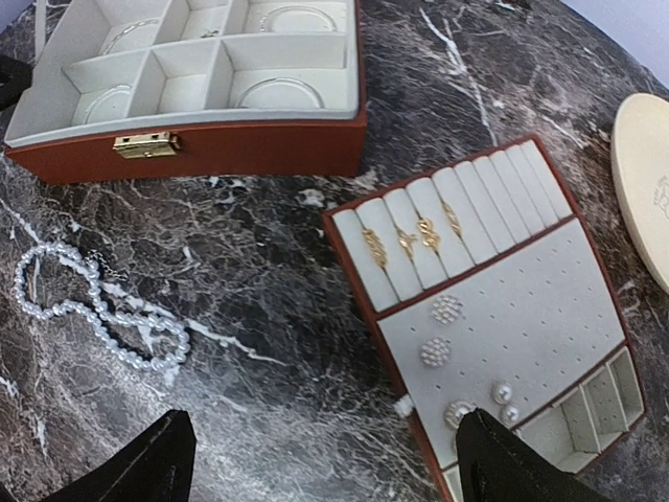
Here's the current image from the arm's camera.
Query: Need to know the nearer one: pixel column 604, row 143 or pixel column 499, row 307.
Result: Of pixel column 499, row 307 and pixel column 604, row 143, the one nearer the lens is pixel column 499, row 307.
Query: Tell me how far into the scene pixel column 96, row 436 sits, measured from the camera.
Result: The image puts pixel column 96, row 436 at a depth of 178 millimetres.
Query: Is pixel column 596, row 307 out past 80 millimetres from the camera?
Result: Yes.
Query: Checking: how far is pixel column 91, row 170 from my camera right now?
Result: Relative to the camera, pixel column 91, row 170 sits at a depth of 199 millimetres.
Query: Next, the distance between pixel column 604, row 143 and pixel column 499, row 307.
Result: A string stretched from pixel column 604, row 143 to pixel column 499, row 307 would measure 195 millimetres.
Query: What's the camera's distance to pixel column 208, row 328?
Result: The estimated depth of pixel column 208, row 328 from the camera is 196 millimetres.
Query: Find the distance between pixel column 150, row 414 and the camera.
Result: The image puts pixel column 150, row 414 at a depth of 183 millimetres.
